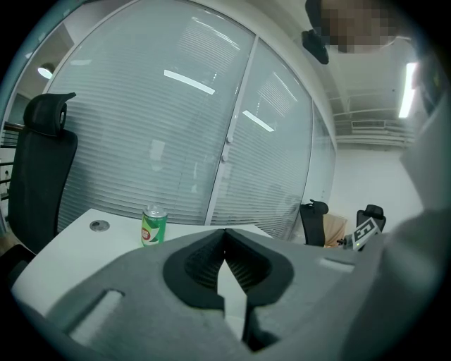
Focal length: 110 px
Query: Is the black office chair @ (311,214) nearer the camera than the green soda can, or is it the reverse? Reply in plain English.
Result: That would be the green soda can.
